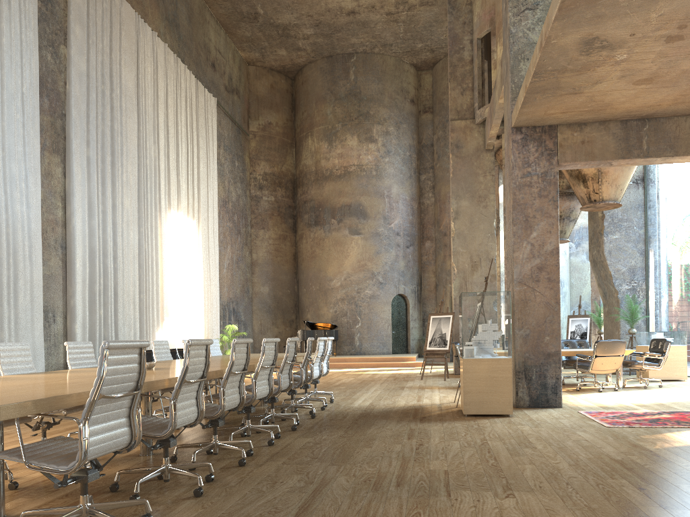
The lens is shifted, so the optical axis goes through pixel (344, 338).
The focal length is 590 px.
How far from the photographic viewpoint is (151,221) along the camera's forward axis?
14.3m

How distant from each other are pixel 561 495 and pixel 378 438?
2412mm

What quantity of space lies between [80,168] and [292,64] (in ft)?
45.4

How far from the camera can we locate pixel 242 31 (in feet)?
66.7

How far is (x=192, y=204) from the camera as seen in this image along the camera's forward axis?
55.5ft

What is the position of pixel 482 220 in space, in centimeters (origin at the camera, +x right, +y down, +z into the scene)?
(348, -299, 1498)

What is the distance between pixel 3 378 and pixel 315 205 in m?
19.1

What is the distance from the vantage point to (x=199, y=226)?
56.7 ft

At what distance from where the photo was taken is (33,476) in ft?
14.8

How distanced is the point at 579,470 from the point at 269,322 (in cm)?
1933

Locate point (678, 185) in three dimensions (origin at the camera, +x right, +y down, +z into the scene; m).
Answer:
(9.60, -4.41, 17.06)

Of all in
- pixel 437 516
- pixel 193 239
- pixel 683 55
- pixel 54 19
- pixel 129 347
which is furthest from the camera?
pixel 193 239

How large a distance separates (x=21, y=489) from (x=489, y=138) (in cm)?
1288

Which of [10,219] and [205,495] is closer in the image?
[205,495]

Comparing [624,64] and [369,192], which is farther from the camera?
[369,192]

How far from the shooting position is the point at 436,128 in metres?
23.1

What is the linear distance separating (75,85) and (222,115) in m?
8.93

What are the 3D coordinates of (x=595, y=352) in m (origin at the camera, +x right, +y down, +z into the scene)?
(4.20, 0.23, 9.93)

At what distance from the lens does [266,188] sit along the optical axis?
23.1 meters

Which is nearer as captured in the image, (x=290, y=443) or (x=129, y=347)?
(x=129, y=347)

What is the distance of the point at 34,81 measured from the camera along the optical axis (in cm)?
1021

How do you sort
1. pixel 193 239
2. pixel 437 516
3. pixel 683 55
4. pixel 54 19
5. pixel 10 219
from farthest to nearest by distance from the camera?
pixel 193 239
pixel 54 19
pixel 10 219
pixel 683 55
pixel 437 516

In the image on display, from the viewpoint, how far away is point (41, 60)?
34.9 ft
